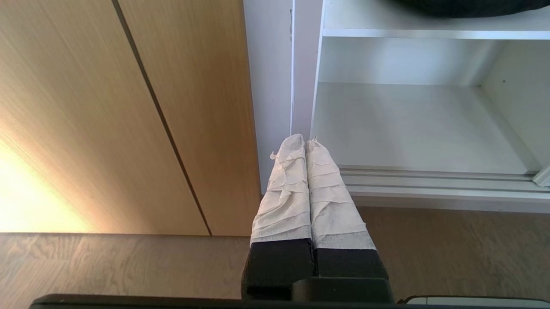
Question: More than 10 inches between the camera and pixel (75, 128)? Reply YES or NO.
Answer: YES

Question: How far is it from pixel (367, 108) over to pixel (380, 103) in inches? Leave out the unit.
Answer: 2.9

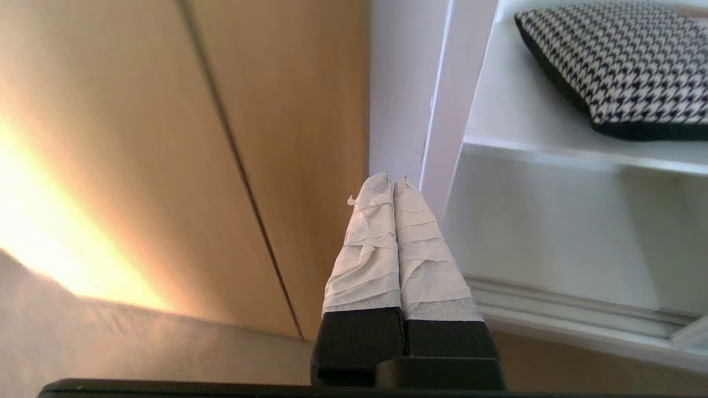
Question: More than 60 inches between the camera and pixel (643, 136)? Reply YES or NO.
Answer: NO

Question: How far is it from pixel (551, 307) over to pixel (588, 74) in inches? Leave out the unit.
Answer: 22.8

